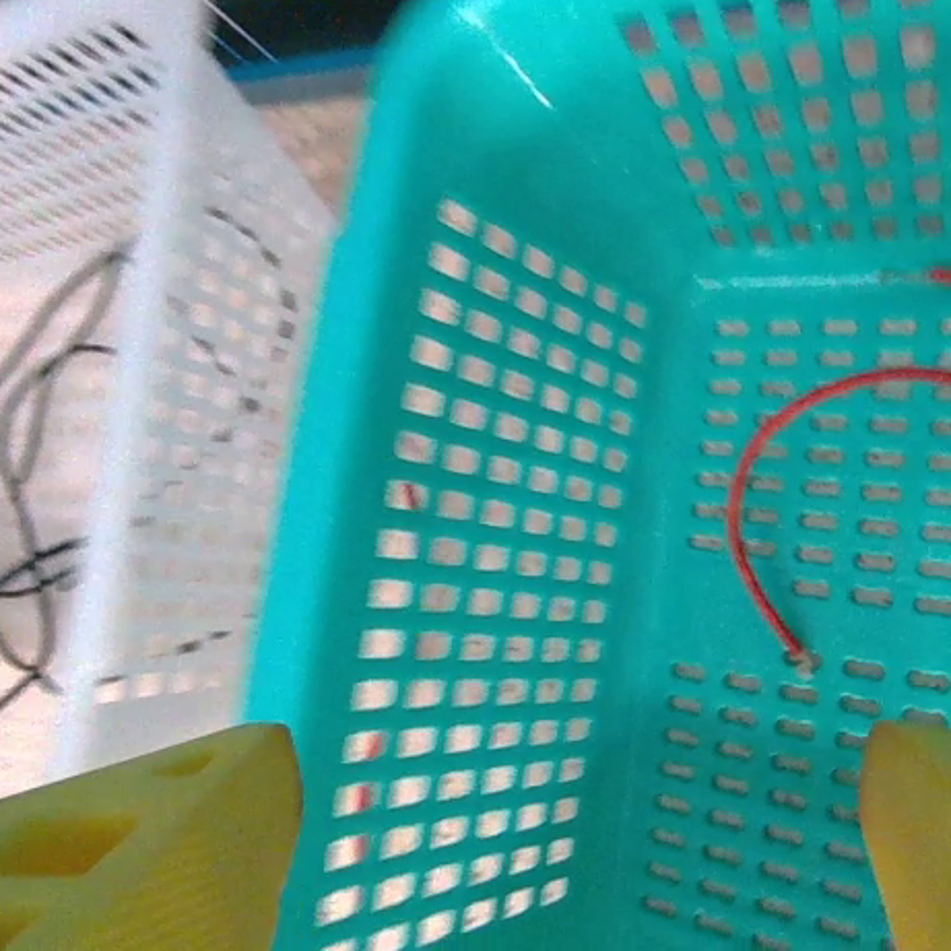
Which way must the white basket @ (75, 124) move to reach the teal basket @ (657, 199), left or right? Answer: Right.
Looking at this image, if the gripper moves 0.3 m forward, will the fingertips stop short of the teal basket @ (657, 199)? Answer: No.
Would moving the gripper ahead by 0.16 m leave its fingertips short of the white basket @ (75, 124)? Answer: Yes.
